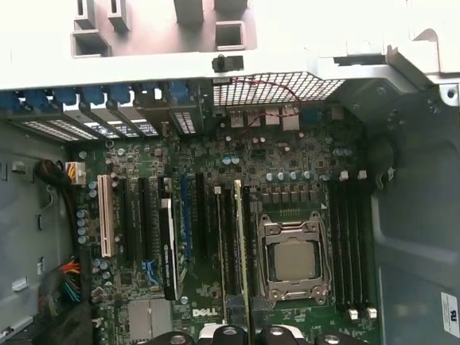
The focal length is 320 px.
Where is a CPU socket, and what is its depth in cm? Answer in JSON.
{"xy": [293, 248], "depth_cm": 33.8}
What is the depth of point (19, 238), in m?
0.252
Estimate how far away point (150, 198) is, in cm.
34.0
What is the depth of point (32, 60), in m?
0.359
